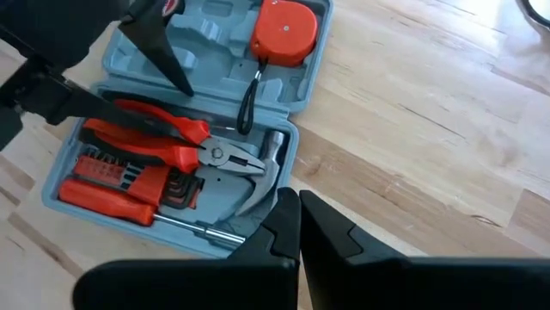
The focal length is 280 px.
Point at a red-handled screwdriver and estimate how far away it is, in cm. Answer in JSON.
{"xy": [121, 202], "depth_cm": 22.9}
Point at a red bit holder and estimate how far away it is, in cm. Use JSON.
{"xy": [101, 169], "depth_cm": 24.1}
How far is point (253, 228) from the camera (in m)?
0.22
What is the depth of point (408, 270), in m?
0.04
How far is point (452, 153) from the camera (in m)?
0.24
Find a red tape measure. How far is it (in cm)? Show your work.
Position in the image: (284, 34)
Opposite edges: (254, 26), (315, 41)
Apparent size = √((315 − 254)² + (41 − 26)²) = 63 px
Actual size ≈ 5.7 cm
Depth = focal length × actual size ÷ apparent size = 280 × 5.7 ÷ 63 = 25.3 cm
